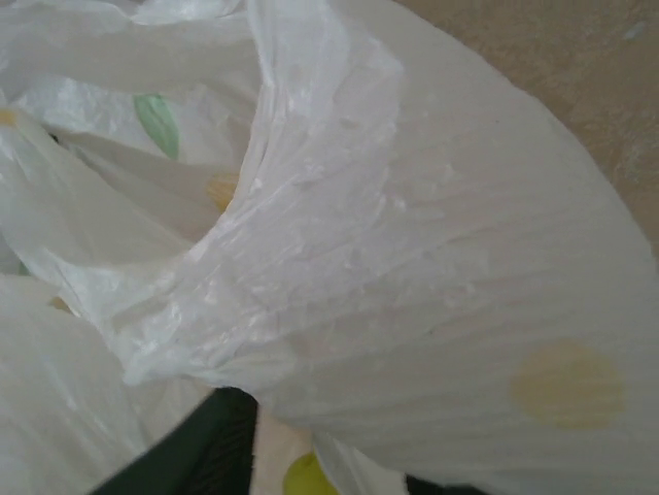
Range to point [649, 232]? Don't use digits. twenty-six centimetres
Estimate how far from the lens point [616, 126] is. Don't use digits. twenty-nine centimetres
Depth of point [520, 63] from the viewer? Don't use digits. thirty-four centimetres
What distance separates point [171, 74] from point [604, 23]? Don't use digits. forty-one centimetres
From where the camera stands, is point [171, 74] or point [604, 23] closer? point [604, 23]
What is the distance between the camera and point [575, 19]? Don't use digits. thirty-two centimetres
